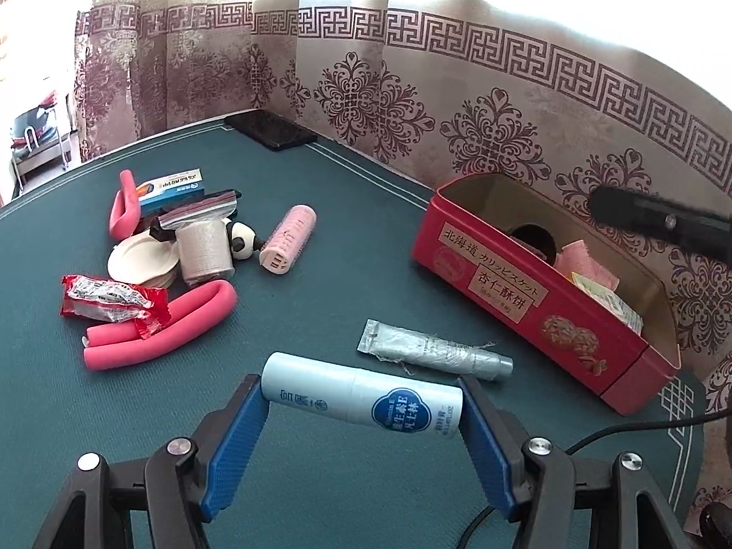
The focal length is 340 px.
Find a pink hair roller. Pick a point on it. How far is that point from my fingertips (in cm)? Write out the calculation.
Where the fingertips would meet: at (359, 378), depth ≈ 13.1 cm
Pink hair roller: at (289, 240), depth ≈ 25.8 cm
Ahead = object depth − fingertip depth = 25.8 − 13.1 = 12.7 cm
Right of the fingertips ≈ -5.5 cm
Down from the fingertips ≈ -7.4 cm
Total distance = √(ahead² + right² + down²) = √(12.7² + (-5.5)² + (-7.4)²) = 15.7 cm
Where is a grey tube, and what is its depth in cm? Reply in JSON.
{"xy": [431, 353], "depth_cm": 21.7}
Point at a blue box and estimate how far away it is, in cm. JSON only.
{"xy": [174, 188], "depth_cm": 29.6}
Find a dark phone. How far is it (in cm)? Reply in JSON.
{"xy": [270, 130], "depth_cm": 45.6}
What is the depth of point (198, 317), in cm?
20.1
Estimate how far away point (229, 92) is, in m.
0.511
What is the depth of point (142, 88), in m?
0.395
